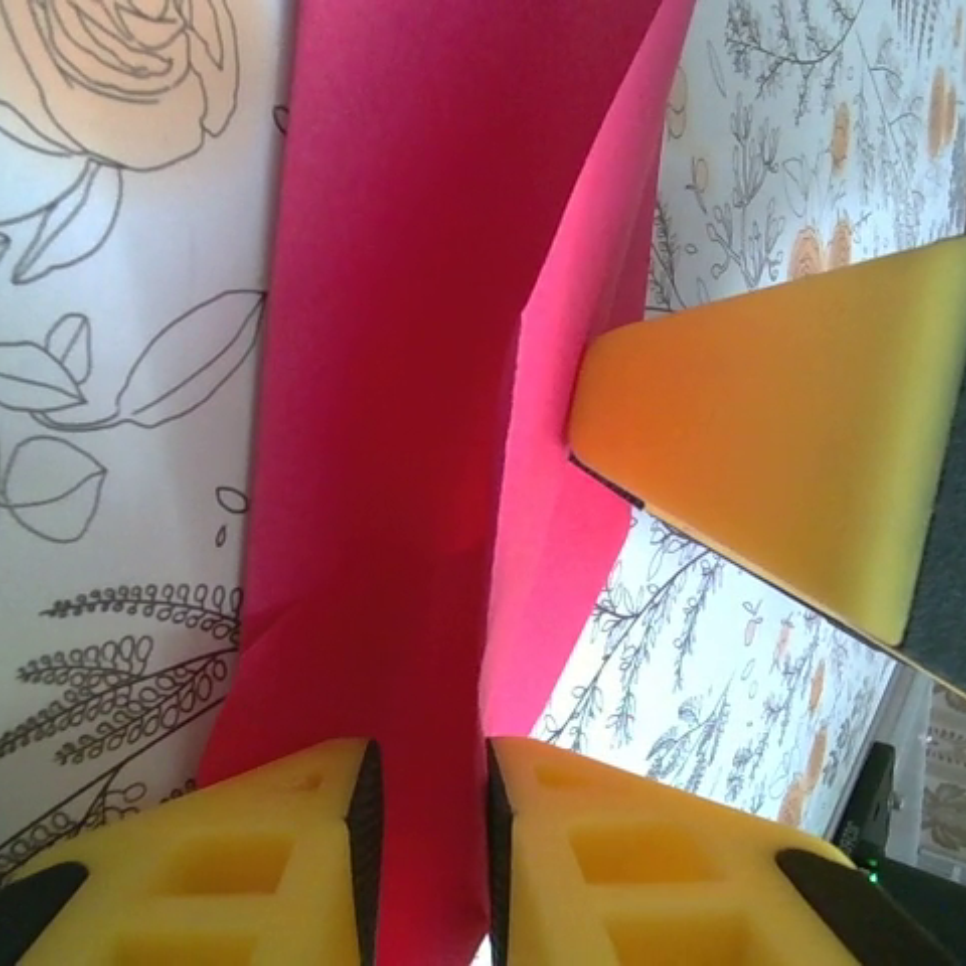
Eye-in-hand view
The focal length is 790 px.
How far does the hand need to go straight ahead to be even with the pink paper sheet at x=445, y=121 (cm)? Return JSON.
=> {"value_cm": 2.3}
